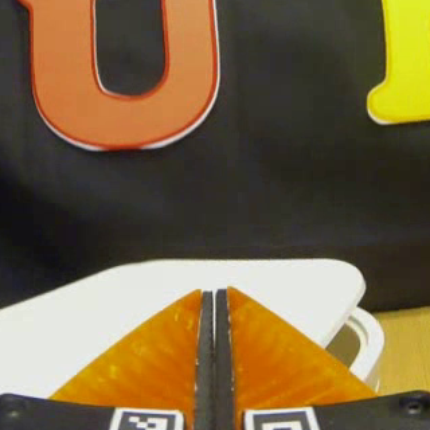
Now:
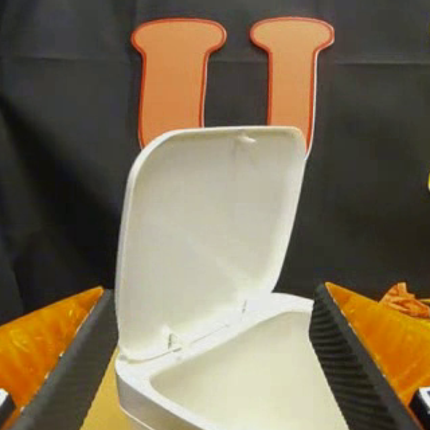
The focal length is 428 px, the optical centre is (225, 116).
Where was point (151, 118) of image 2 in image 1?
[43, 75]
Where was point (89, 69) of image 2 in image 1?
out of view
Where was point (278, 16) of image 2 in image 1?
out of view
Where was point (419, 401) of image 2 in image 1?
on the gripper
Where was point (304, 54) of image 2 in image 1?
out of view
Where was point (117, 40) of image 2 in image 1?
out of view
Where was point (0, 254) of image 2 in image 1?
out of view
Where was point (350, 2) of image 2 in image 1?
out of view
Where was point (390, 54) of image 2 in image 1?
out of view
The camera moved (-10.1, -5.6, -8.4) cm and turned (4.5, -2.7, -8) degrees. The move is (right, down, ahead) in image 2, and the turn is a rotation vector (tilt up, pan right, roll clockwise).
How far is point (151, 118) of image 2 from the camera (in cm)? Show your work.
Same point in image 1: (43, 75)
Lens distortion: too large to triangulate
Depth ≈ 64.4 cm
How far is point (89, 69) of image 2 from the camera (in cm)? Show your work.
Same point in image 1: out of view, so can't triangulate
Depth ≈ 66.7 cm
